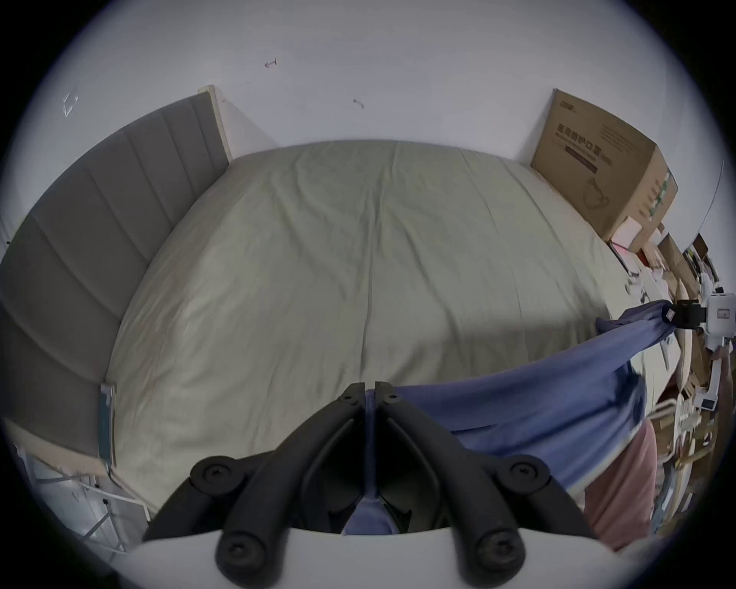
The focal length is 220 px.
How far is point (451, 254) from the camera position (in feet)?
1.217

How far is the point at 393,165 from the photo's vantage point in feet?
1.945

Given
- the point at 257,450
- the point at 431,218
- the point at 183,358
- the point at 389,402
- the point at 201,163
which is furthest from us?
the point at 201,163

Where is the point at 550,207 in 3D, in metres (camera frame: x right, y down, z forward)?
(0.630, -0.305, 0.542)

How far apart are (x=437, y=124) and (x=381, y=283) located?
85.7 centimetres

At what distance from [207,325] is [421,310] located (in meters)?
0.329

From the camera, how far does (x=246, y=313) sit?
295mm

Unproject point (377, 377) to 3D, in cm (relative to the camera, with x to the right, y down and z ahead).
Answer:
(1.0, 9.9, 25.0)

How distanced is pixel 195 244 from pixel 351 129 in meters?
0.741

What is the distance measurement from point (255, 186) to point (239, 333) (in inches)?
18.60

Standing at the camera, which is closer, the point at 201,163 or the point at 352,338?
the point at 352,338

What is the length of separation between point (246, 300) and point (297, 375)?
0.496 ft

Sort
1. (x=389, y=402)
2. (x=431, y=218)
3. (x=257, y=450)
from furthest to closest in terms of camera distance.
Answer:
1. (x=431, y=218)
2. (x=257, y=450)
3. (x=389, y=402)

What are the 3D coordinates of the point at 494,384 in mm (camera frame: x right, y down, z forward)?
(100, 70, 145)

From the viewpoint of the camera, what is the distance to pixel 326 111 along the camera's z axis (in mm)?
655

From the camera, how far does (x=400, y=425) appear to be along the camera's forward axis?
7.2cm

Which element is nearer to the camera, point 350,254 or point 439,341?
point 439,341

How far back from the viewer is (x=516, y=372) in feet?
0.483

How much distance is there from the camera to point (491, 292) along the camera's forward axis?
0.326m

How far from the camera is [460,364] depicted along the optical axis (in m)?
0.260

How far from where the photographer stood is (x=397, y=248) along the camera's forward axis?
1.228ft

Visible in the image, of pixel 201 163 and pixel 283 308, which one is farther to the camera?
pixel 201 163

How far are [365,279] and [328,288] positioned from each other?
0.058 m
